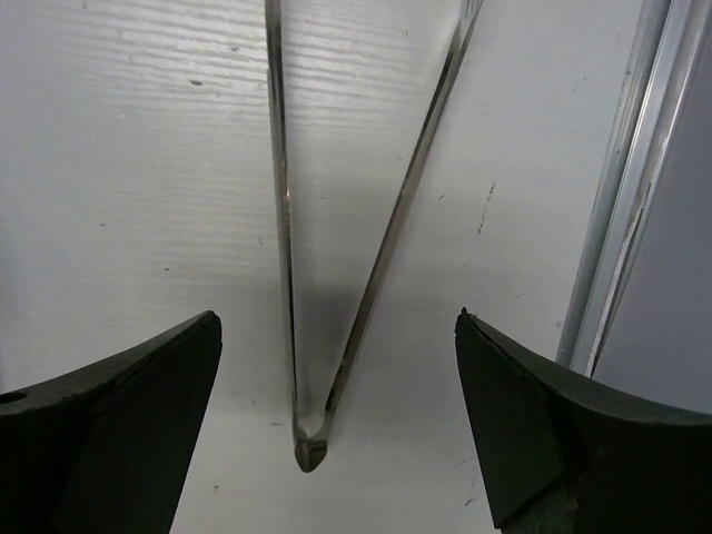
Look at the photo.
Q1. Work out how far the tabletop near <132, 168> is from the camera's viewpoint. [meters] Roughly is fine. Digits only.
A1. 0.19

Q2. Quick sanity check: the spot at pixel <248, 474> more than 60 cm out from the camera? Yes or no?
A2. No

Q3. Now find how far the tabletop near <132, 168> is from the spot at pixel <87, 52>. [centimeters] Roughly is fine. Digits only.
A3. 5

